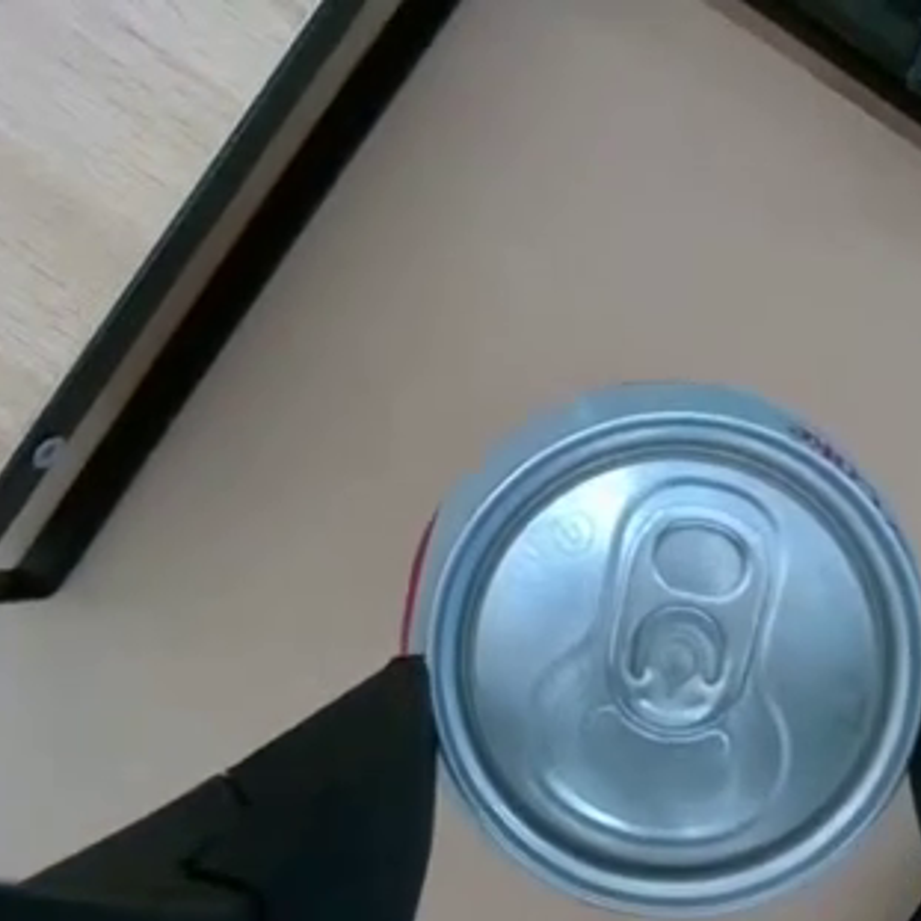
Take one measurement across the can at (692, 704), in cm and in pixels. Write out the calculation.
Real size ≈ 5.6 cm
Edges: (590, 394), (757, 897)
Size in the image = sqrt((757 - 590)^2 + (897 - 394)^2) = 530 px
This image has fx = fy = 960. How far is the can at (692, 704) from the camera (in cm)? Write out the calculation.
Distance from the camera = focal length * real size / size in the image = 960 * 5.6 / 530 = 10.1 cm
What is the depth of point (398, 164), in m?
0.221
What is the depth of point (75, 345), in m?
0.175
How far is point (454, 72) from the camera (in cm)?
22.2
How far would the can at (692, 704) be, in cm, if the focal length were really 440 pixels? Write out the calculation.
Distance from the camera = focal length * real size / size in the image = 440 * 5.6 / 530 = 4.6 cm
